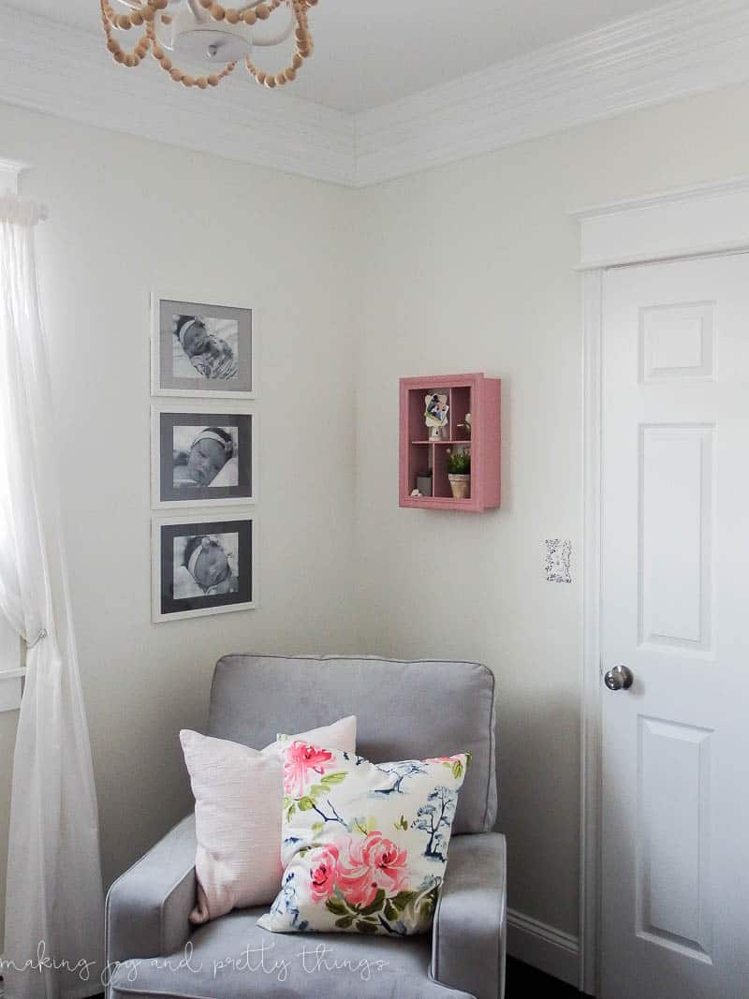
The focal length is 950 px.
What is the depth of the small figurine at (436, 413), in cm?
293.0
